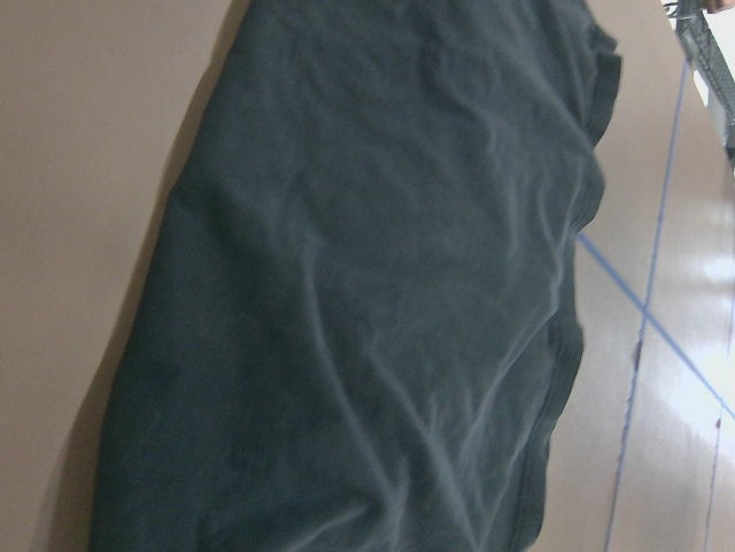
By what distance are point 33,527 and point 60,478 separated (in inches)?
0.67

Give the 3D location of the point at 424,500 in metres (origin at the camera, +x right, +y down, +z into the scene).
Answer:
(0.029, 0.115, 0.278)

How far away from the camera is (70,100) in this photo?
0.19m

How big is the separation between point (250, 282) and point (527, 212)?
23.1 centimetres

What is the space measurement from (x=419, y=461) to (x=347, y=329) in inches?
3.20

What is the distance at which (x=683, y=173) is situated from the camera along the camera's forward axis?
2.185ft

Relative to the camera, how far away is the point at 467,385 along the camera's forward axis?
1.025 feet

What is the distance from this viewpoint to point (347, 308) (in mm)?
255

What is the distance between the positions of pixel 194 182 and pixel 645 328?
53.1cm

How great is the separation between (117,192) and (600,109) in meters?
0.43

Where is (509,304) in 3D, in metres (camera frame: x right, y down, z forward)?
(0.093, 0.017, 0.353)

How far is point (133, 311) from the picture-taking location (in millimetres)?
206

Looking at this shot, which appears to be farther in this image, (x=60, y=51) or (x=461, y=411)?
(x=461, y=411)

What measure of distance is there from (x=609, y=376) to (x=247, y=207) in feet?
1.40

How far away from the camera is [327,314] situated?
0.25 meters

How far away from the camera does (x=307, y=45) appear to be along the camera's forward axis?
254 millimetres

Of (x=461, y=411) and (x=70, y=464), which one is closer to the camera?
(x=70, y=464)

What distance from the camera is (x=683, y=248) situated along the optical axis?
668mm

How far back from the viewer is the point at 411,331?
287mm

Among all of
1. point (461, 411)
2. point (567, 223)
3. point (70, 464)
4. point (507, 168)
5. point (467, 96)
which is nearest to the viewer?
point (70, 464)

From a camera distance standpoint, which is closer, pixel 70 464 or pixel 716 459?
pixel 70 464

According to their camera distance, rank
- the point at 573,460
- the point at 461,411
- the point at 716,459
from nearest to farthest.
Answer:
the point at 461,411 → the point at 573,460 → the point at 716,459

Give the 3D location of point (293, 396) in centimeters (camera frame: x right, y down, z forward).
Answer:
(-3.2, 5.0, 22.8)
